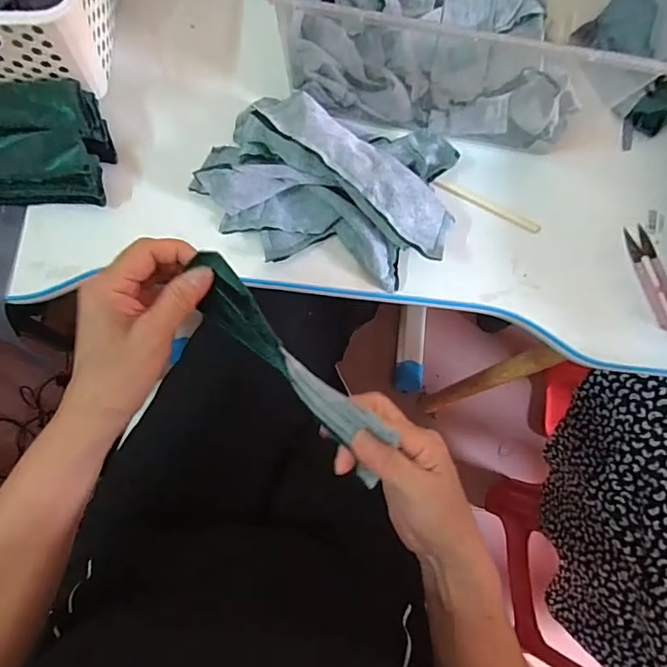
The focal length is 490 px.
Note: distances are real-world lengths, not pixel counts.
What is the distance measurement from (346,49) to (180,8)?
0.663 ft

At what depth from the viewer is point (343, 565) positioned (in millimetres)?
503

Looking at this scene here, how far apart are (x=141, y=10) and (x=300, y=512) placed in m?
0.542

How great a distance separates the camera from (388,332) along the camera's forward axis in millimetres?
1072

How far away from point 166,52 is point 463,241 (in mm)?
345

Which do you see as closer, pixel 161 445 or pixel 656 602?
pixel 161 445

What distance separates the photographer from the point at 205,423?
492mm

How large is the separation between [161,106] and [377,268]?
263 mm

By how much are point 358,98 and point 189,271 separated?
0.247 metres

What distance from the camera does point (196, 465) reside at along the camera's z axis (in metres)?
0.483

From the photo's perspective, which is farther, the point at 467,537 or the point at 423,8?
the point at 423,8

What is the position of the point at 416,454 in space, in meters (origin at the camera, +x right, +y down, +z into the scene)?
(0.054, 0.081, 0.329)

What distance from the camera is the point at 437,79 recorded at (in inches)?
19.45

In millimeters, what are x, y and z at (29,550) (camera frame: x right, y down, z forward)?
(-189, 135, 282)

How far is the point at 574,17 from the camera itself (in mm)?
554

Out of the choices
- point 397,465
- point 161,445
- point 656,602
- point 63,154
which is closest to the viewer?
point 397,465

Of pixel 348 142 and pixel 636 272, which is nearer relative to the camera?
pixel 348 142

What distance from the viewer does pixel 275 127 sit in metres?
0.419

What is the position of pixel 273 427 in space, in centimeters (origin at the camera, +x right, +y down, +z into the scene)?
(-6.6, 10.2, 52.1)

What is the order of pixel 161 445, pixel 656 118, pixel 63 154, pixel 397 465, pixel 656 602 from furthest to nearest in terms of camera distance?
pixel 656 602 > pixel 656 118 > pixel 161 445 > pixel 63 154 > pixel 397 465

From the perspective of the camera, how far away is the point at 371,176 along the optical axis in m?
0.421

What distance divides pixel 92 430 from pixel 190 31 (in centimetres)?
42.2

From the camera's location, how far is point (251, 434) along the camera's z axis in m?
0.513
